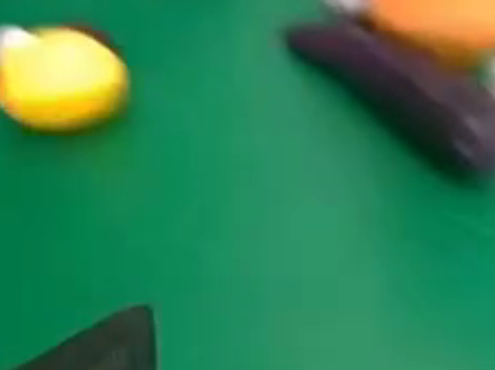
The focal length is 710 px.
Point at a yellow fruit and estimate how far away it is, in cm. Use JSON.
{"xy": [55, 84], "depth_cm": 37.6}
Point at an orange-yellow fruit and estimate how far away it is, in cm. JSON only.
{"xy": [436, 3], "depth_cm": 38.3}
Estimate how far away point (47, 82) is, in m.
0.375
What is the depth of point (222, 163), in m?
0.378
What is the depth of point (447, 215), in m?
0.346
